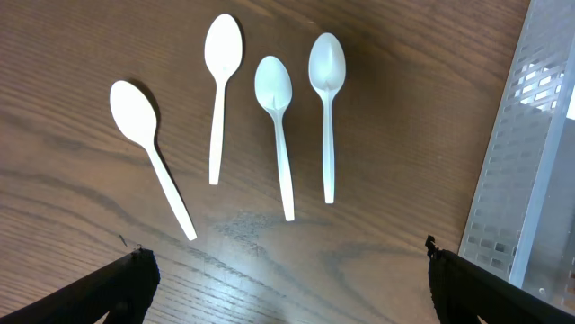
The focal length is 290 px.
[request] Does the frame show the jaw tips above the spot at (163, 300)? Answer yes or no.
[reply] Yes.
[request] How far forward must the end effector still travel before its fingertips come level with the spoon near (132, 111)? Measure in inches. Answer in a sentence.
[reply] Along the tool axis, the spoon near (132, 111) sits beyond the tool tip by 8.1in.
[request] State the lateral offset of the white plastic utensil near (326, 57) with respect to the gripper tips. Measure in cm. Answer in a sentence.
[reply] Measured left/right from the fingertips, the white plastic utensil near (326, 57) sits 3.7cm right.
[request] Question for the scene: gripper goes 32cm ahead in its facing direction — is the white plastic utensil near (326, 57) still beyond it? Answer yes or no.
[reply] no
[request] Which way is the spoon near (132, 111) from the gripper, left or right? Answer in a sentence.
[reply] The side of the gripper that the spoon near (132, 111) is on is the left.
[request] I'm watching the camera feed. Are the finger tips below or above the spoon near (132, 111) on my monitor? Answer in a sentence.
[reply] The finger tips appear below the spoon near (132, 111) in the 2D image.
